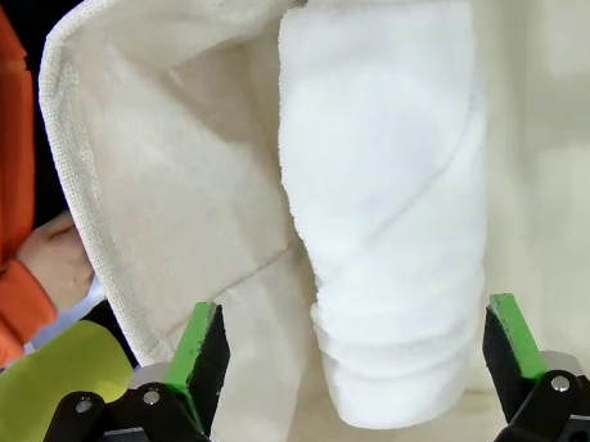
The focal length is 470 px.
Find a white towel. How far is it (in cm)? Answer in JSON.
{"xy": [382, 199], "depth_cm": 16.7}
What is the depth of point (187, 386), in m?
0.10
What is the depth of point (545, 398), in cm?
8.6
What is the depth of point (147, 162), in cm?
18.2
